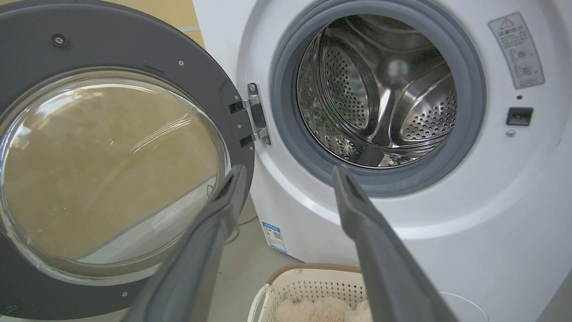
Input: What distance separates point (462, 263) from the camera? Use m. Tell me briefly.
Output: Point (462, 263) sits about 0.346 metres away.
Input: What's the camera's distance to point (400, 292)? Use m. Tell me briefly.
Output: The camera is 0.057 metres from point (400, 292).
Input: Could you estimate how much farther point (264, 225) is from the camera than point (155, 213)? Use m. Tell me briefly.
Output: Roughly 0.299 metres farther from the camera.
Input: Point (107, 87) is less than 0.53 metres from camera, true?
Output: yes
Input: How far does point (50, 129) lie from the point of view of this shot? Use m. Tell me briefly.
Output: The camera is 0.249 metres from point (50, 129).
